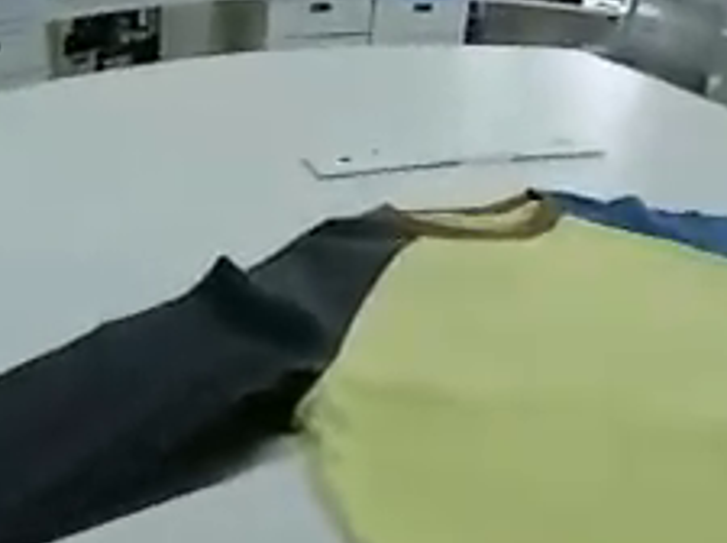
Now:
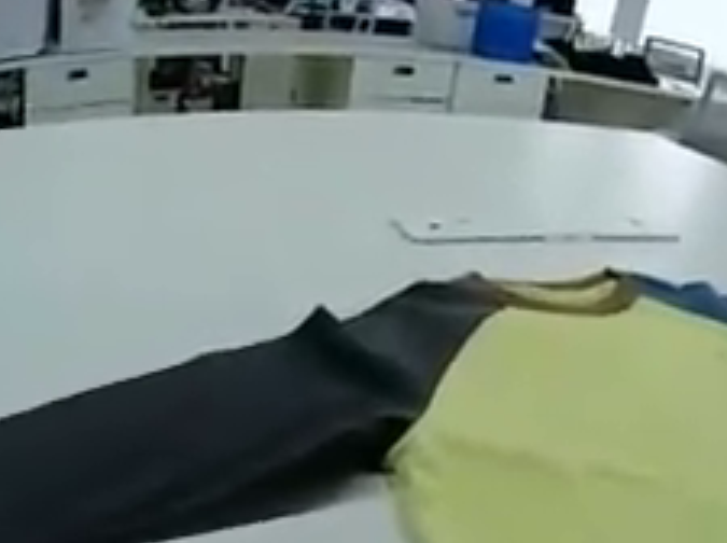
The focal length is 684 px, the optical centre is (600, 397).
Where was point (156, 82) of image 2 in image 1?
[73, 45]
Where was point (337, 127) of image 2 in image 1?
[251, 69]
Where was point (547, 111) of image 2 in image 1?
[469, 36]
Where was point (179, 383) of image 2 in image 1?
[82, 358]
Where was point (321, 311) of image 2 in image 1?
[224, 262]
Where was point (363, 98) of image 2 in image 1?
[281, 38]
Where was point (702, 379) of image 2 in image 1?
[632, 300]
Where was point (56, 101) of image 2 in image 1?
out of view
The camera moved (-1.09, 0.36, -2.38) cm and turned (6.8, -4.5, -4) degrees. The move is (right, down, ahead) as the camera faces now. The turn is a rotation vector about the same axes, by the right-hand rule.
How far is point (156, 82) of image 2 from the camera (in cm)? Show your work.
In image 1: (73, 45)
Lens distortion: too large to triangulate
Depth by eye ≈ 358.8 cm
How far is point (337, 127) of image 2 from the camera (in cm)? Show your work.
In image 1: (251, 69)
Lens distortion: too large to triangulate
Depth by eye ≈ 86.5 cm
